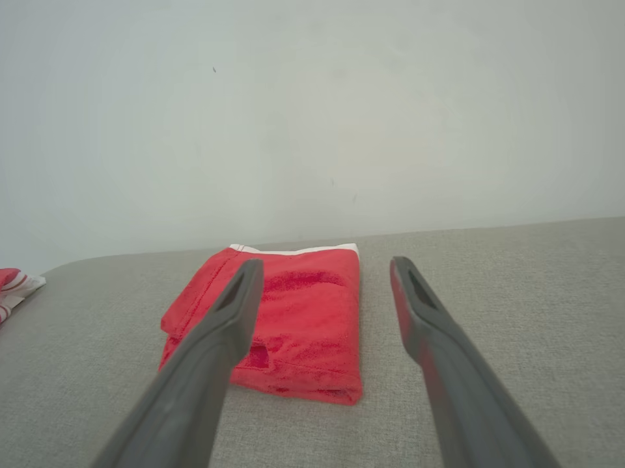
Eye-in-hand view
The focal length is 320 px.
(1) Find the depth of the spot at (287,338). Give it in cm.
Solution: 21.2
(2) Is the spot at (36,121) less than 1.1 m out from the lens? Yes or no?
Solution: yes
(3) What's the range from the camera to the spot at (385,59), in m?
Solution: 0.463
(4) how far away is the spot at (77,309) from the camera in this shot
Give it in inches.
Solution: 16.1
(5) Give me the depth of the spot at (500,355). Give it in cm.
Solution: 20.7
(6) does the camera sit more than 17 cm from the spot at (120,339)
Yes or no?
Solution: yes
